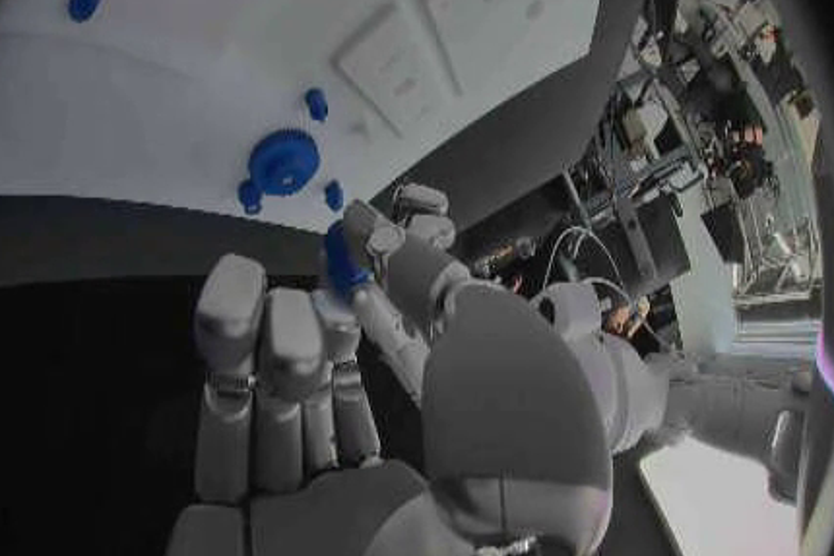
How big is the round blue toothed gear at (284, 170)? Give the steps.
Physical span ≈ 4.6 cm
Edge pixels: (284, 130), (284, 194)
Apparent span = 194 - 130 = 64 px
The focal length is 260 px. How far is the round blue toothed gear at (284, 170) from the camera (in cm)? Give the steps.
Distance = focal length · physical span / apparent span = 260 · 4.6 / 64 = 18.7 cm
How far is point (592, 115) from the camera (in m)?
0.310
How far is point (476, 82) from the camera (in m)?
0.200
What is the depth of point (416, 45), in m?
0.146
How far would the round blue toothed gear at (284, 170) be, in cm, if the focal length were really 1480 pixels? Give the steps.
Distance = focal length · physical span / apparent span = 1480 · 4.6 / 64 = 106.4 cm
